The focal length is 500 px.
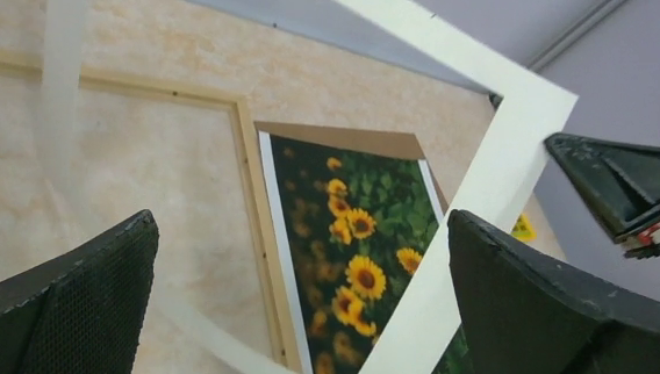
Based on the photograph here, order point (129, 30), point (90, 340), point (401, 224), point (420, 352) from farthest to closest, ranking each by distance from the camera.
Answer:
point (401, 224), point (129, 30), point (420, 352), point (90, 340)

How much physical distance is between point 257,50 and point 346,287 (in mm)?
373

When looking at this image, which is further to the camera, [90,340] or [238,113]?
[238,113]

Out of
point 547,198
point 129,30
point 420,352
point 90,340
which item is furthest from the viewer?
point 547,198

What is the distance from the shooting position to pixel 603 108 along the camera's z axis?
3.052 ft

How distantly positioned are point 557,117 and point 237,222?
13.50 inches

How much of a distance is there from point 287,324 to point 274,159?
214 mm

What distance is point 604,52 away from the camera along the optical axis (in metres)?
0.935

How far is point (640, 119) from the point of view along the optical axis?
0.876 metres

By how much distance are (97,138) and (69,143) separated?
1.21 inches

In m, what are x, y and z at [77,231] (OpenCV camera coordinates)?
(-0.236, 0.042, 0.458)

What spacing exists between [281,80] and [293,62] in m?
0.054

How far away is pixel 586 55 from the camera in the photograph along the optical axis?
3.171 ft

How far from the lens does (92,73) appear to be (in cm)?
54.5

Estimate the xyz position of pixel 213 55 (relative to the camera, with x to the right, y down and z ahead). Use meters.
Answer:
(-0.163, -0.183, 0.680)

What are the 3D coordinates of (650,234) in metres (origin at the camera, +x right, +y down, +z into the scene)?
(0.194, 0.028, 0.315)

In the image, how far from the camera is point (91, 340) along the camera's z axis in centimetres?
9.9

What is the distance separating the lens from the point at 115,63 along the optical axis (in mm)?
580

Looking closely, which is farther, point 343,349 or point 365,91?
point 365,91

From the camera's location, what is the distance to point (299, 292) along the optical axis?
0.557 m

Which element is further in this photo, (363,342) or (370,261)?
(370,261)

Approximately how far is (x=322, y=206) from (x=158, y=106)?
0.235 m

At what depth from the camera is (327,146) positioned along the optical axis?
708 millimetres
